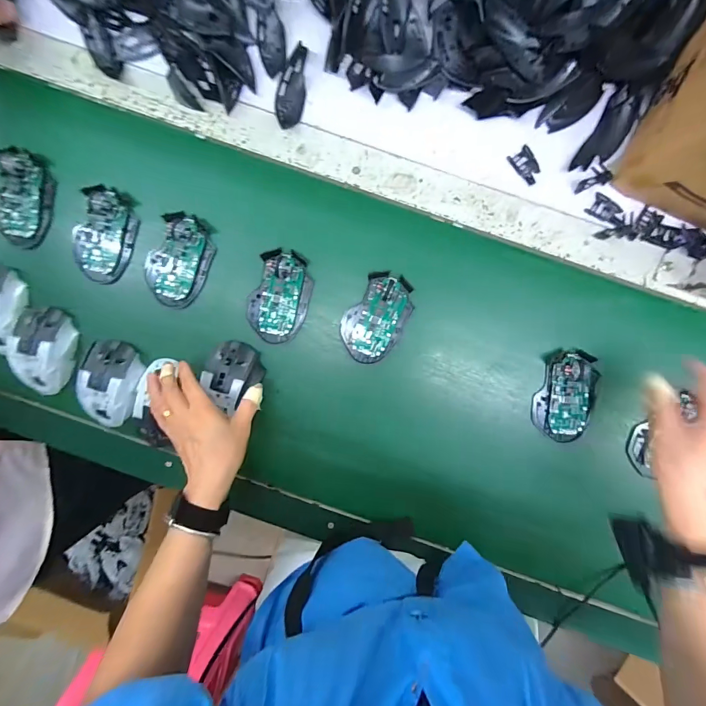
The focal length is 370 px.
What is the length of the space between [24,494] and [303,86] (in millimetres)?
703

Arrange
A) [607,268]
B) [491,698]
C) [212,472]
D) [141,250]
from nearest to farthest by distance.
[491,698] < [212,472] < [607,268] < [141,250]

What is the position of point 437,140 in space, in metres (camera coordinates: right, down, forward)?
(0.102, -0.253, 0.448)

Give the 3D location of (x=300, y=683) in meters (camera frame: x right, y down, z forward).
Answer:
(-0.030, 0.193, 0.214)

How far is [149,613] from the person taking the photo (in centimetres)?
33.9

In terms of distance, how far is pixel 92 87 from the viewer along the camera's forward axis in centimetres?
47.5

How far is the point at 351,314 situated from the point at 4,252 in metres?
0.46

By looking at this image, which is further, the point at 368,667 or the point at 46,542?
the point at 46,542

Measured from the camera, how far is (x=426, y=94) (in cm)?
44.1

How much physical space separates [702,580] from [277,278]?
1.670ft

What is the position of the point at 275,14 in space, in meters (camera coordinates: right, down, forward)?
(-0.087, -0.382, 0.432)

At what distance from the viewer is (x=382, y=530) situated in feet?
1.65

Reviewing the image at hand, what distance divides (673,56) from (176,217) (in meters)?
0.58

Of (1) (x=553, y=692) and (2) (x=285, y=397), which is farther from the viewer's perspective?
(2) (x=285, y=397)

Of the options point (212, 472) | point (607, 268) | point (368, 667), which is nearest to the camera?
point (368, 667)

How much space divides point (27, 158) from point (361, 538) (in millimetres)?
633

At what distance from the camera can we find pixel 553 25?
15.48 inches

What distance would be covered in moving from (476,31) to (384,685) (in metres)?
0.57

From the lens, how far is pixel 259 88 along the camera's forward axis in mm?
452

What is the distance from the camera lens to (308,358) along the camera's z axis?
1.623ft

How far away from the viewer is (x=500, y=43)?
399 millimetres

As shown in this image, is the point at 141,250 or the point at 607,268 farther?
the point at 141,250

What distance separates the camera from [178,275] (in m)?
0.48
